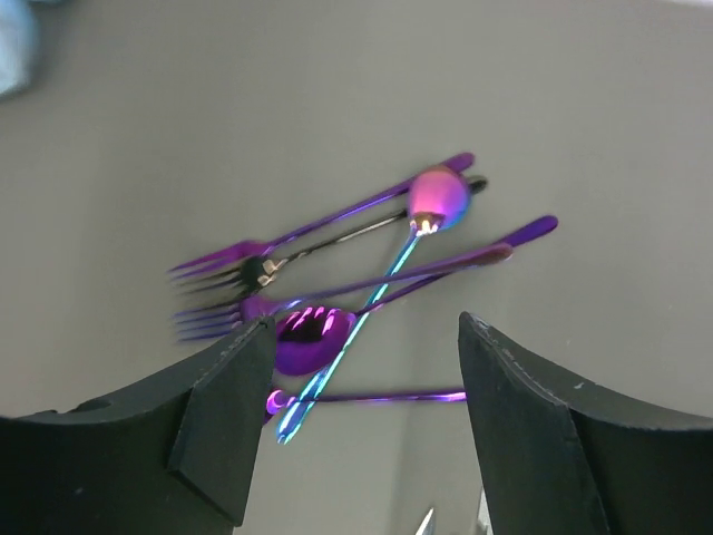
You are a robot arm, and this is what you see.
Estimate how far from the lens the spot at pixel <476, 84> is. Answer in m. 0.308 m
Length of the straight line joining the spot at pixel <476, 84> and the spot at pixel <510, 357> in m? 0.260 m
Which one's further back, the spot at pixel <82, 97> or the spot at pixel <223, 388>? the spot at pixel <82, 97>
